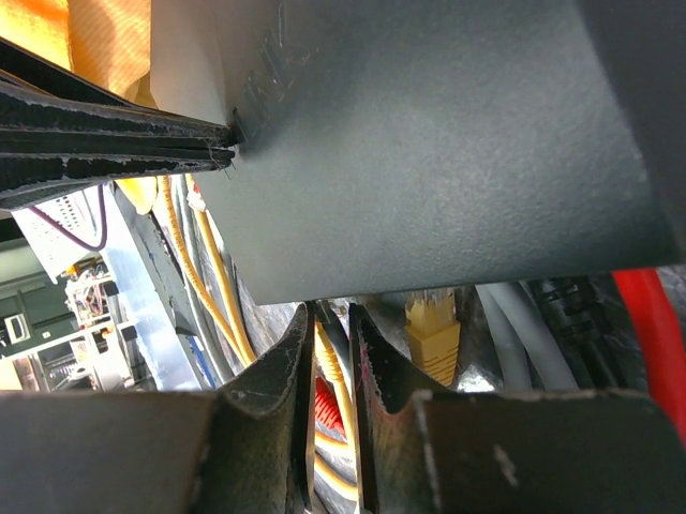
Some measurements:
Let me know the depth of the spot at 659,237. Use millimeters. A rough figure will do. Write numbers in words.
Thirty-nine millimetres
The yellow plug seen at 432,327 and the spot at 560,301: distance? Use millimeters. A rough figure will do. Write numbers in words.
Thirty-eight millimetres
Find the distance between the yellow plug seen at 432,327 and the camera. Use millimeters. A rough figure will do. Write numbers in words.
One hundred thirteen millimetres
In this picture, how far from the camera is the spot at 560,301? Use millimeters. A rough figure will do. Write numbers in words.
Eighty-two millimetres
